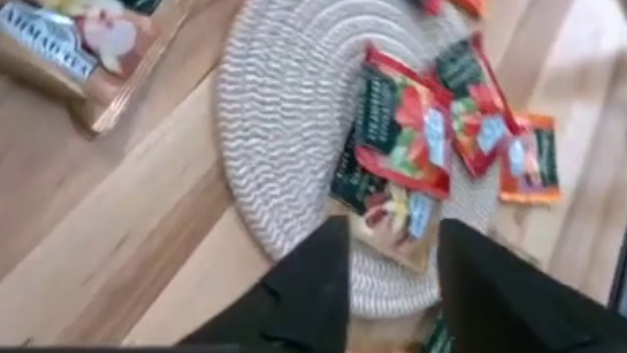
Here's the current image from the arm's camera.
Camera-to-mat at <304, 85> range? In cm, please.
About 24.3 cm

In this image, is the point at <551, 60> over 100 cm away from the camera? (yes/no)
No

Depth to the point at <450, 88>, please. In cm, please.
About 30.2 cm

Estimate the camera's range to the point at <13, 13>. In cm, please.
About 17.7 cm

